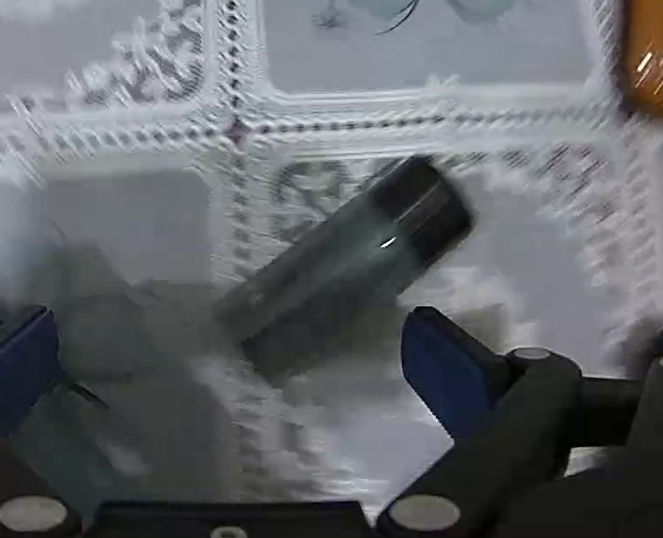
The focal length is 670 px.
what's the real distance the spot at pixel (111, 228) to the spot at pixel (313, 67)
Measure in meters.
0.075 m
what's the real distance the spot at pixel (131, 269) to the spot at pixel (395, 277)
Measure in meters.
0.072 m
what's the real distance the spot at pixel (459, 125) to the spot at pixel (535, 21)
Measure in meters.
0.046 m
Compute the depth of the spot at pixel (395, 277) in camera coordinates. Measure in meters.
0.179 m
How far is the spot at pixel (111, 228) from me, looking through this camera, in meters?
0.179 m
Let me know the depth of the spot at pixel (313, 67). Measure in meters.
0.189 m
